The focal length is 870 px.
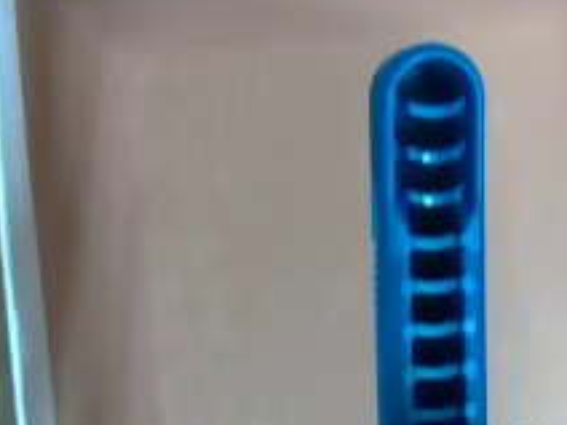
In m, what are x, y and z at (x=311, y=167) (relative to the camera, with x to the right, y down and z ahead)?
(0.008, -0.012, 0.226)

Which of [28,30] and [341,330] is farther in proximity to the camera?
[341,330]

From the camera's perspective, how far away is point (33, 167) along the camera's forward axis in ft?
0.47

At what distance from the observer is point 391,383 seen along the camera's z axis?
8.5 cm

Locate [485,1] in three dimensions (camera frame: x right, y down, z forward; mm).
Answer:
(48, -50, 202)

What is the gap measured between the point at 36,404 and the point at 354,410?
103mm

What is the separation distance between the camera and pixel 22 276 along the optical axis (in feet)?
0.45

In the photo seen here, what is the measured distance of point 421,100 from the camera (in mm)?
83

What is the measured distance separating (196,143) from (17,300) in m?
0.10

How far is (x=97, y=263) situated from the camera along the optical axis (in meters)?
0.22

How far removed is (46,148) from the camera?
0.15m

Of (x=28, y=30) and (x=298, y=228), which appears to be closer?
(x=28, y=30)

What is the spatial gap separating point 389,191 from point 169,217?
0.15 m

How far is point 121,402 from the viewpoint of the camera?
0.23 meters

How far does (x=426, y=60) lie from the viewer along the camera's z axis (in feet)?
0.27

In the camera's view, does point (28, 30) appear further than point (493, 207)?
No

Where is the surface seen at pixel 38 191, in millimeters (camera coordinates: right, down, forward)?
(-37, -3, 142)

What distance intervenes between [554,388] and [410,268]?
15.0cm

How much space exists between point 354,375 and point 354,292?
21mm

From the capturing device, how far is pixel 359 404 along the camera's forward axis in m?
0.22

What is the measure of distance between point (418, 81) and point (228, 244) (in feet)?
0.48
